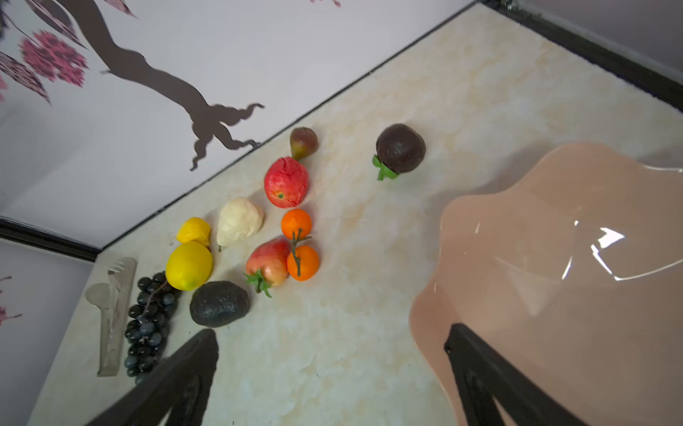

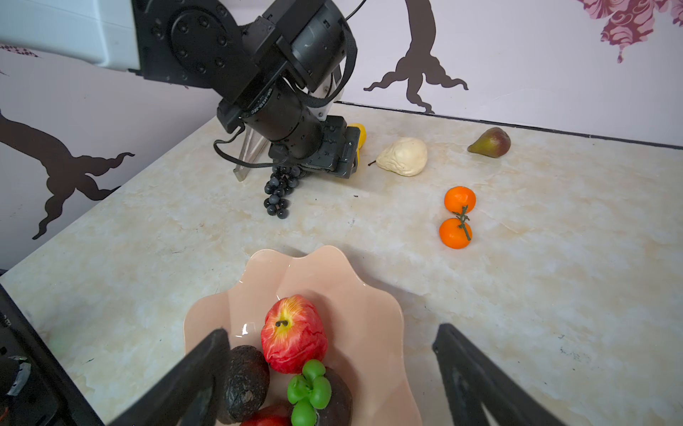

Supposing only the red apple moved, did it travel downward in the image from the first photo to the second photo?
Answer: yes
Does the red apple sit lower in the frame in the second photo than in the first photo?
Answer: yes
